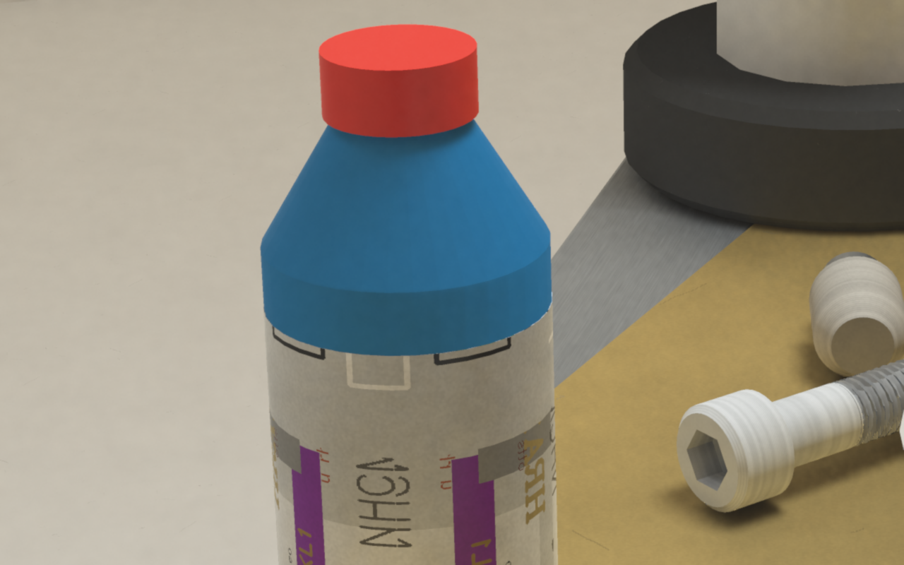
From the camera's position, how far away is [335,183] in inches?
21.89

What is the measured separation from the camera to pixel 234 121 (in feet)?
9.78

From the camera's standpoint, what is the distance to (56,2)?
134.34 inches

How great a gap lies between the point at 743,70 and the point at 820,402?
20.2 cm

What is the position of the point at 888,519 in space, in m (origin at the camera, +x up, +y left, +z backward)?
(-0.052, -0.096, -0.653)

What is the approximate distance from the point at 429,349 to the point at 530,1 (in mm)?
2823

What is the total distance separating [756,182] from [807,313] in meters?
0.07

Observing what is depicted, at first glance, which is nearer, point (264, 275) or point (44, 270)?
point (264, 275)

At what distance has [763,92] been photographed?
2.715ft

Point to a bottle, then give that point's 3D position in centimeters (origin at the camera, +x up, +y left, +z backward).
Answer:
[409, 323], at (-0.8, 0.8, -55.0)

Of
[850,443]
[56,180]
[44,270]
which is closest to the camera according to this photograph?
[850,443]

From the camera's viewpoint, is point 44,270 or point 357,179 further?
point 44,270

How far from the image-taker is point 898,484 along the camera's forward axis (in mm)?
670

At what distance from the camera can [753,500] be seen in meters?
0.65

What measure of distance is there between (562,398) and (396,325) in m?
0.18

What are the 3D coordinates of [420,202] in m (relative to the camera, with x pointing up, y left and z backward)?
(0.015, 0.006, -0.551)

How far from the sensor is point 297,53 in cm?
319.4

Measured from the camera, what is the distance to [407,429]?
1.831ft
